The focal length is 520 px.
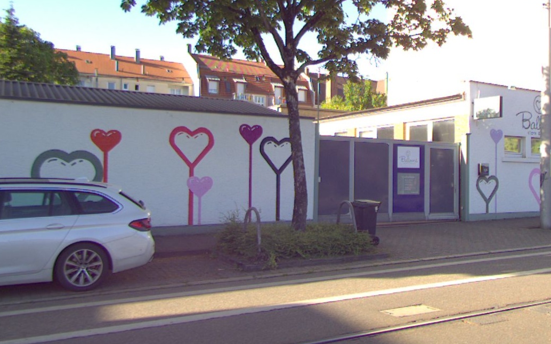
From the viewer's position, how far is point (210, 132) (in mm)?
12193

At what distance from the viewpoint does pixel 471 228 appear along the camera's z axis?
13.5 m

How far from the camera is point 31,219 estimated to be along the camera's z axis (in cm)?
725

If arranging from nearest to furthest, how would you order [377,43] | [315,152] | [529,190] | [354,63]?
1. [377,43]
2. [354,63]
3. [315,152]
4. [529,190]

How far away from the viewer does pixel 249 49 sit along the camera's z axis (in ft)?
37.8

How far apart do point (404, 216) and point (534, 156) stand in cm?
584

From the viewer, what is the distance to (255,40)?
1072 cm

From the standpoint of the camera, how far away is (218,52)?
11537 millimetres

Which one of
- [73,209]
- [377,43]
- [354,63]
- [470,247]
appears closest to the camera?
[73,209]

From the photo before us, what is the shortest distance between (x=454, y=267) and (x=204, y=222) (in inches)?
231

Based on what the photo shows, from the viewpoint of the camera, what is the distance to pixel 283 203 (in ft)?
43.1

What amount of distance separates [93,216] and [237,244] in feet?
9.09

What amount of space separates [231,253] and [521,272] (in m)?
4.86

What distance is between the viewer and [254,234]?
30.6ft

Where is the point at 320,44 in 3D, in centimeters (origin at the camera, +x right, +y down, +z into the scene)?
(104, -280, 1194)

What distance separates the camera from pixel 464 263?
9.00 metres

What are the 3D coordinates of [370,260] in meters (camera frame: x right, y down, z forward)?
(1.75, 1.56, 9.59)

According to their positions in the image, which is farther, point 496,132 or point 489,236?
point 496,132

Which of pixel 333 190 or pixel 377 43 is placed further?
pixel 333 190

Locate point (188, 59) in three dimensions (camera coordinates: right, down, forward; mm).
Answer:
(-12047, -15282, 74544)

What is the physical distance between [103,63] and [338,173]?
6205 cm

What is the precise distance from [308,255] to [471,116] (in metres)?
9.15
